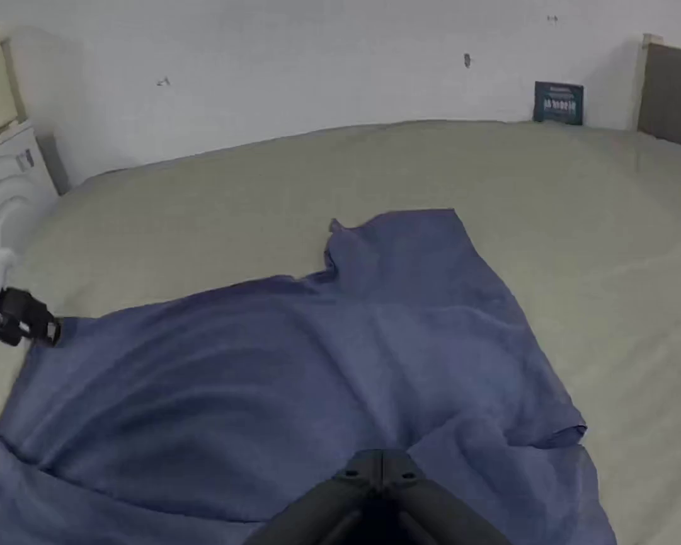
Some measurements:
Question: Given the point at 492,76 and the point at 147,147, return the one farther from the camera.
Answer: The point at 147,147

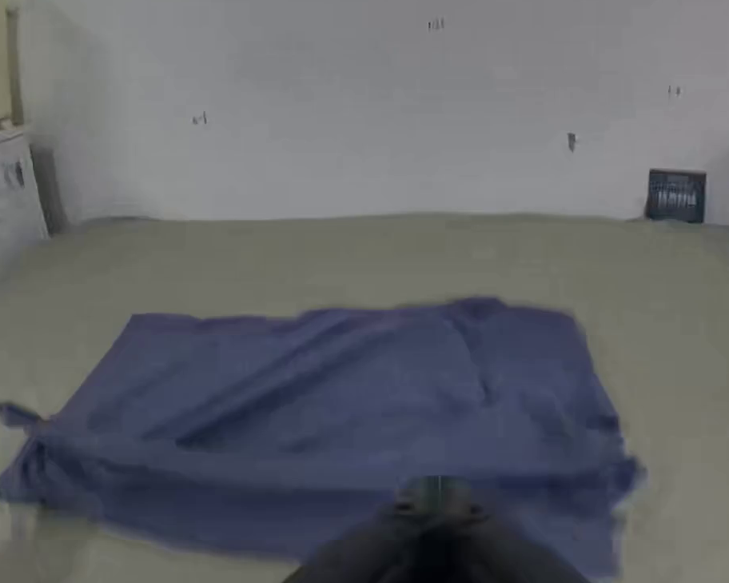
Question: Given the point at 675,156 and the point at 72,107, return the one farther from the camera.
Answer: The point at 72,107

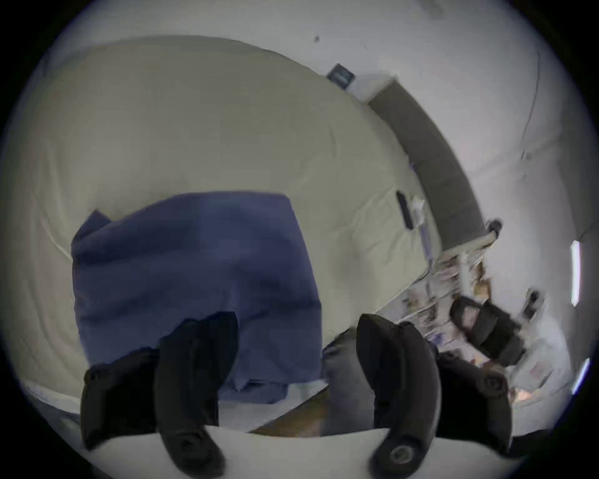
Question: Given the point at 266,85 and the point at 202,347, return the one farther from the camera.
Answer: The point at 266,85

